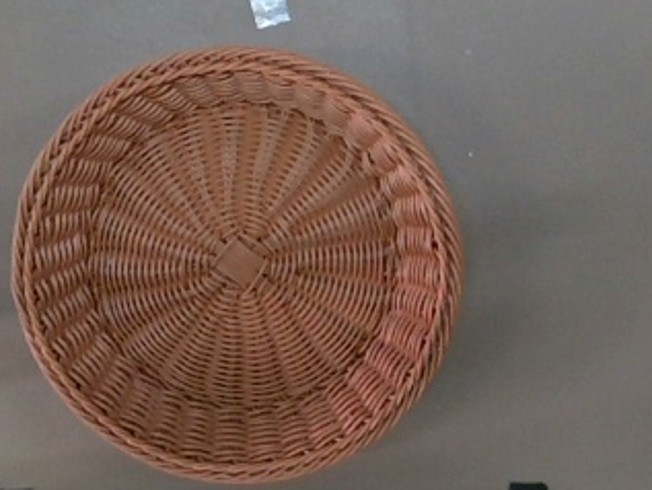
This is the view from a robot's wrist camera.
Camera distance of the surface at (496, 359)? 59.4 centimeters
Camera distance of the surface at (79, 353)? 55.3 centimeters
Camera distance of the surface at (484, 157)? 56.8 centimeters
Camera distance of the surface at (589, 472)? 61.1 centimeters
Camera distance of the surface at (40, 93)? 55.8 centimeters
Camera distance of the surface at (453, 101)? 56.0 centimeters
